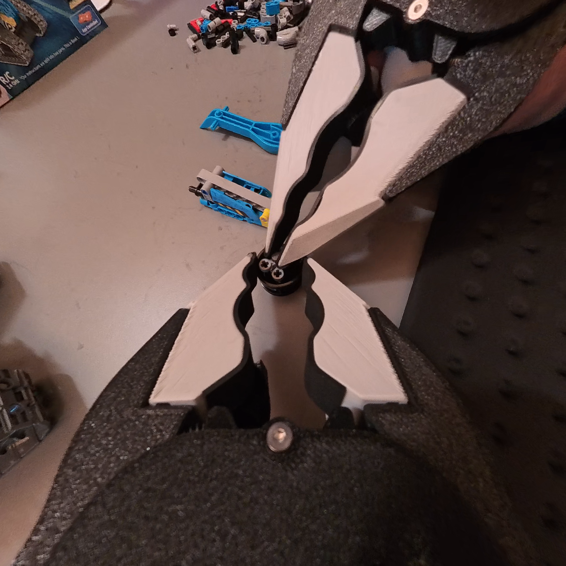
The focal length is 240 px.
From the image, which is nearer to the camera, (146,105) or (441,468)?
(441,468)

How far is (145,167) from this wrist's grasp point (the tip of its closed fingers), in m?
0.168

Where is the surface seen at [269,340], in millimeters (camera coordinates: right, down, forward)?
(-9, 38, 155)

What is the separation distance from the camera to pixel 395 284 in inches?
6.32

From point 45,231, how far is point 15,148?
0.120 meters

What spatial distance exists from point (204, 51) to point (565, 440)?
1.409 ft

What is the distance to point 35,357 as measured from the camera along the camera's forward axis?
164mm

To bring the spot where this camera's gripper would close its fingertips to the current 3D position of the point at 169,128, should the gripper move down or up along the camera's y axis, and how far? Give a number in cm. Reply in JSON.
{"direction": "up", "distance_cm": 13.6}

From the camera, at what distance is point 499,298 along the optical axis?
0.132m

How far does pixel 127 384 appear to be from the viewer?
0.217 feet

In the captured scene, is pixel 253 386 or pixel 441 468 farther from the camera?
pixel 253 386

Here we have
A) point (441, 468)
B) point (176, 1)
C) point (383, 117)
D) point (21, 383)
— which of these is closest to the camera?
point (441, 468)

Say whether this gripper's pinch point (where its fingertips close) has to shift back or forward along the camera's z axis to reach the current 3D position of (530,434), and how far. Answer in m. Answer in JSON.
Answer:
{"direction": "back", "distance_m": 0.042}

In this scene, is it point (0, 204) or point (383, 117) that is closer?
point (383, 117)

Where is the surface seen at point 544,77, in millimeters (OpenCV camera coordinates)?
(109, -86, 99)

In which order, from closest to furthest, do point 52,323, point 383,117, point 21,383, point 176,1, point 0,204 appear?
point 383,117 → point 21,383 → point 52,323 → point 0,204 → point 176,1

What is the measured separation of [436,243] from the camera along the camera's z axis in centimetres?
15.5

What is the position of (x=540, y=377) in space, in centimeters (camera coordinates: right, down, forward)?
(12.8, 4.7, 11.8)

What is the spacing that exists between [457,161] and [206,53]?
289 mm

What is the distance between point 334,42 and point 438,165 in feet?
0.223

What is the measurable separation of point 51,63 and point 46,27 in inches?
1.26

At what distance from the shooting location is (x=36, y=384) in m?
0.157

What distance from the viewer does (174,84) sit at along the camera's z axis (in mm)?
253

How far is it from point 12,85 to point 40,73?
3.3 cm

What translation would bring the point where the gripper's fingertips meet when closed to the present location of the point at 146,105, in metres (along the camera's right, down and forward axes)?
(-0.142, -0.170, 0.093)

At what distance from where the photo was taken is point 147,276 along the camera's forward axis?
178 millimetres

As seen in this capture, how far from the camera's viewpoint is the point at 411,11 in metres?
0.084
